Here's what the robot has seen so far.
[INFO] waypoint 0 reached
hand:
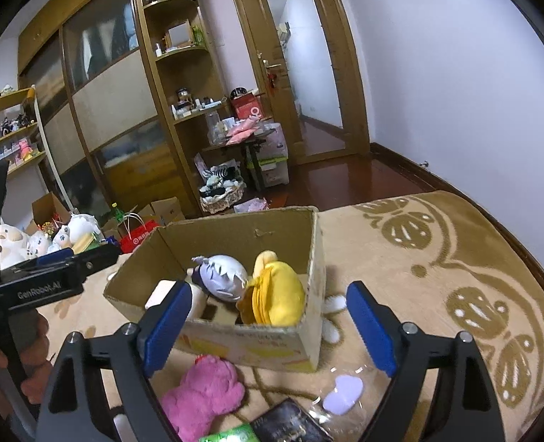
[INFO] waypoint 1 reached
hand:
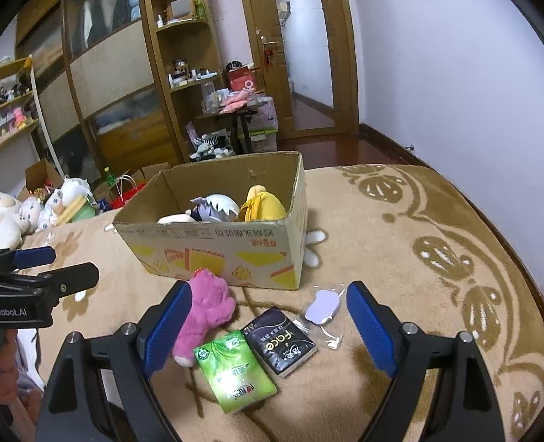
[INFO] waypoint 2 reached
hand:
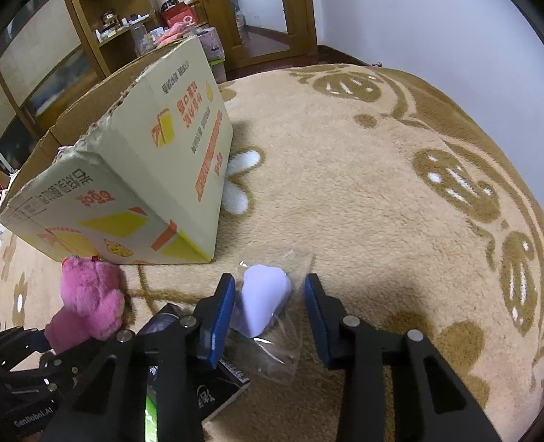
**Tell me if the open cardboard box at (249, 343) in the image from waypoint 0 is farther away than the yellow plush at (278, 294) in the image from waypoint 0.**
no

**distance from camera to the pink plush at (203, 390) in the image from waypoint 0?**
around 0.156 metres

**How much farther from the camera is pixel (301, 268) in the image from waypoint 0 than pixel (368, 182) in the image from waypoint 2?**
0.141 metres

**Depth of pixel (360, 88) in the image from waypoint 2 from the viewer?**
around 0.232 metres

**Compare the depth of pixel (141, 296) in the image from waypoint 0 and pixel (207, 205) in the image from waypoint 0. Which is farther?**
pixel (207, 205) in the image from waypoint 0

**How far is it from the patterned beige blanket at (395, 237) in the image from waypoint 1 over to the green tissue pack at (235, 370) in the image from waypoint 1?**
around 0.271 metres

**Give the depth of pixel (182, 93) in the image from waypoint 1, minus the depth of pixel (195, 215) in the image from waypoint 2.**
1.073 metres

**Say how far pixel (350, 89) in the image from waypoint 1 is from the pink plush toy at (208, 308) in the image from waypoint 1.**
around 2.139 metres

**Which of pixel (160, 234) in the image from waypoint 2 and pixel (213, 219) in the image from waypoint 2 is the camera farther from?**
pixel (213, 219) in the image from waypoint 2

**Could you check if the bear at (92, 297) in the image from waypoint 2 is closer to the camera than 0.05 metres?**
no

